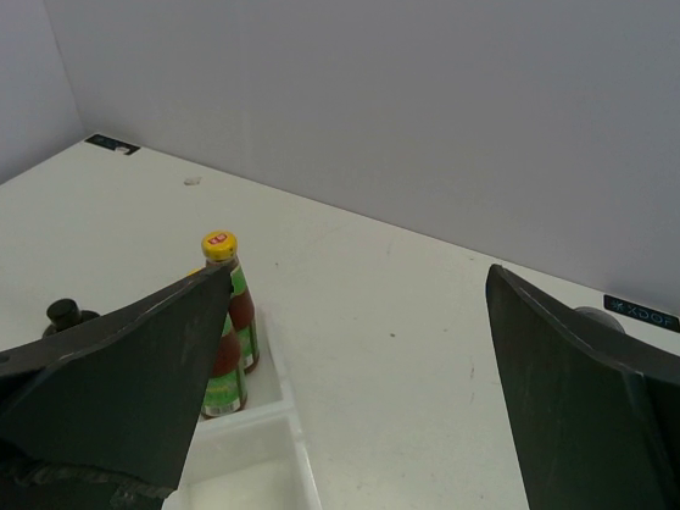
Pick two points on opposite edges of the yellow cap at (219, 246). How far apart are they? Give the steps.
Actual size ≈ 3.3 cm
Edges: (201, 246), (237, 246)
Size in the image = 237 − 201 = 36 px
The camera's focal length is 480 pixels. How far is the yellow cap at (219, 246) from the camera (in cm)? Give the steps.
Depth = focal length × actual size ÷ size in the image = 480 × 3.3 ÷ 36 = 44.0 cm
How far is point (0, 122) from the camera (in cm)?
79.6
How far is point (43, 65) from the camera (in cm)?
83.7
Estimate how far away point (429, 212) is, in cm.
77.5
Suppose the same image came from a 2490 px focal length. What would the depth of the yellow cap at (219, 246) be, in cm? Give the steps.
Depth = focal length × actual size ÷ size in the image = 2490 × 3.3 ÷ 36 = 228.2 cm
